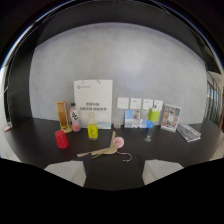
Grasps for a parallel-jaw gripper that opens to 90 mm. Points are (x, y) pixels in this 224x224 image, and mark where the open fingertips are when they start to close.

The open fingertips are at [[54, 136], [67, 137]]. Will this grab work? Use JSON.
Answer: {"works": true}

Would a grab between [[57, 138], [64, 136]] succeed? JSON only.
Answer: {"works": false, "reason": "too_narrow"}

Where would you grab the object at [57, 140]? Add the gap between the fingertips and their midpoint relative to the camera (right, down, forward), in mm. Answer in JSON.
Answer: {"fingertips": [[54, 139], [67, 135]], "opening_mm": 83, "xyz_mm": [-283, 137, 409]}

